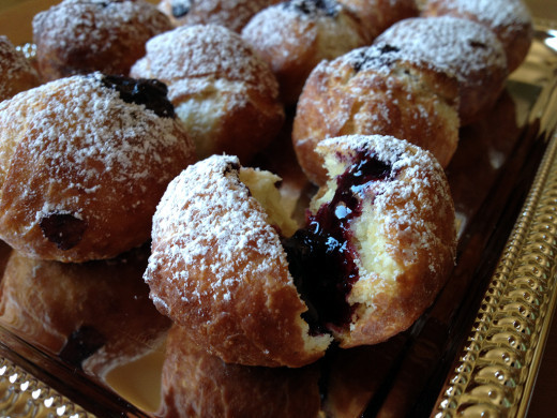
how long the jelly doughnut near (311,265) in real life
A ruler laid along the jelly doughnut near (311,265) would read about 7.8 cm.
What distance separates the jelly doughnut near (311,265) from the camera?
The jelly doughnut near (311,265) sits 20.8 cm from the camera.
